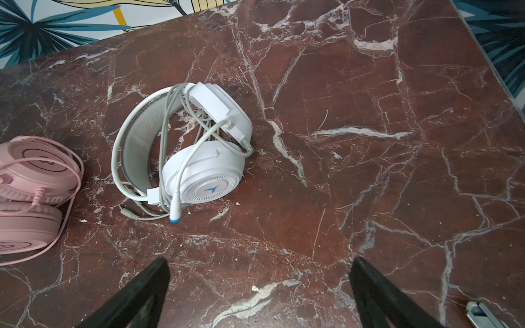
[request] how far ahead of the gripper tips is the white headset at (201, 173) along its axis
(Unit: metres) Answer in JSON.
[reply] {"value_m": 0.105}
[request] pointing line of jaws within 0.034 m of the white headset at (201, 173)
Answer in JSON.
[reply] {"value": false}
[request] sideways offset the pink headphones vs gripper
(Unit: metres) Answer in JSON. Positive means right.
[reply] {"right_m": -0.317}
